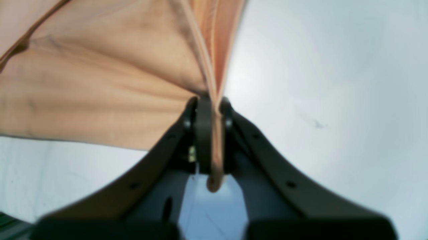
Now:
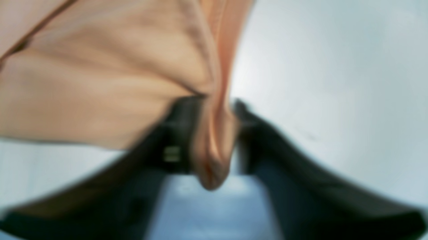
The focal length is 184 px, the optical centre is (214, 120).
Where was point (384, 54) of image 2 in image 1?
[392, 37]
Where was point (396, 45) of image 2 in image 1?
[405, 28]
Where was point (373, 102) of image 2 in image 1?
[382, 88]
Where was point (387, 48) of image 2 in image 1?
[395, 31]
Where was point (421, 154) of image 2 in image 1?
out of view
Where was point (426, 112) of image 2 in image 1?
out of view
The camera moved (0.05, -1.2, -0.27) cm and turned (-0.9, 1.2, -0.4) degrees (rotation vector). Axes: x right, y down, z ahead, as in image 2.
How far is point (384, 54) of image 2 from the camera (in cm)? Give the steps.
Match in image 1: (392, 37)
Lens distortion: small
With the camera's turn undone = (392, 37) rotated by (0.9, -1.2, 0.4) degrees = (386, 36)
Parallax in y = 36 - 54 = -18 px
Pixels from centre = 36 - 120 = -84 px
Depth = (focal length * move down - pixels from centre * move ahead) / parallax = (184 * (-1.2) - (-84) * (-0.27)) / (-18) = (-220.8 - 22.68) / (-18) = -243.48 / (-18) = 13.5 cm
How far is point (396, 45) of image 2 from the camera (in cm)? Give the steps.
Match in image 1: (405, 28)
Lens distortion: too large to triangulate
Depth: about 13.5 cm
